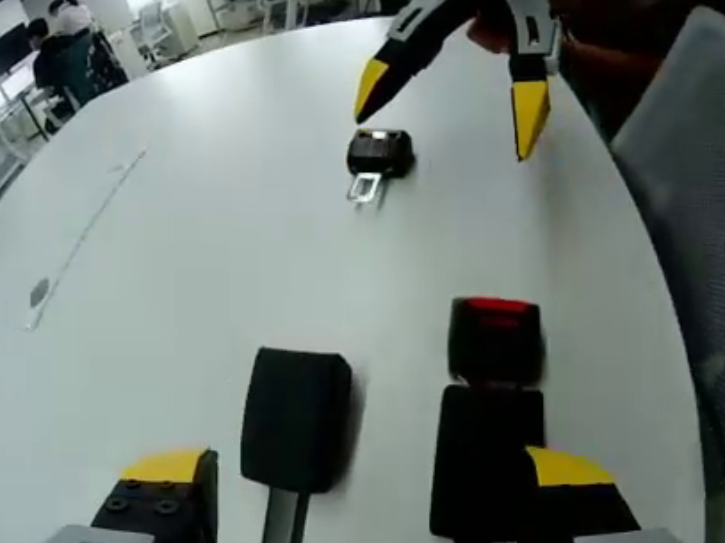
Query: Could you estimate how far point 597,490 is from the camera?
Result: Approx. 7.1 centimeters
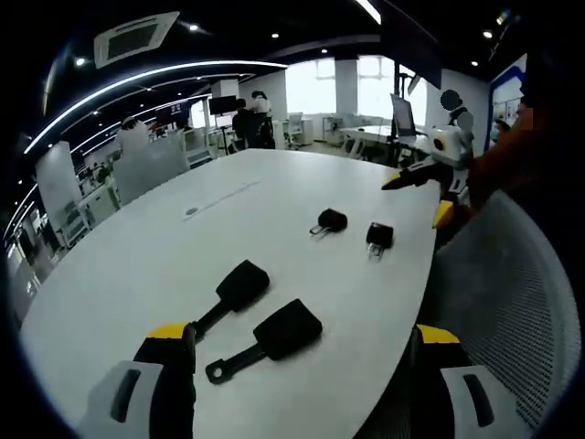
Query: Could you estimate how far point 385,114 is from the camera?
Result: Approx. 352.0 centimeters
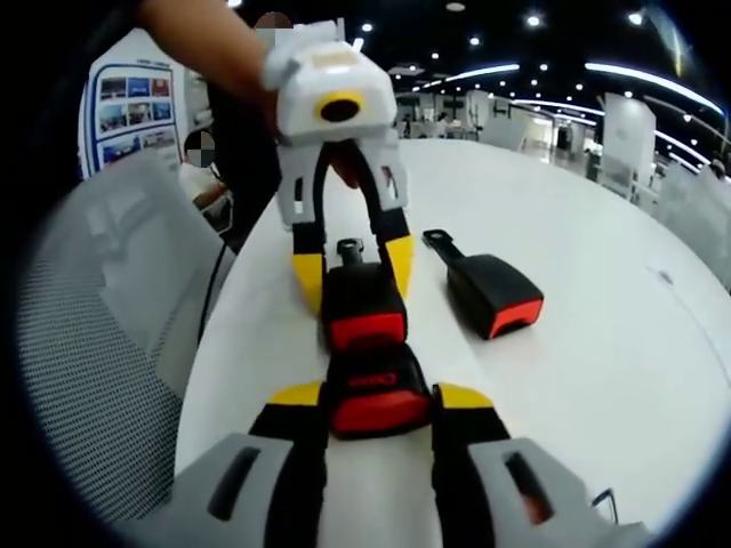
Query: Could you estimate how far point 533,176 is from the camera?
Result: Approx. 56.7 centimeters
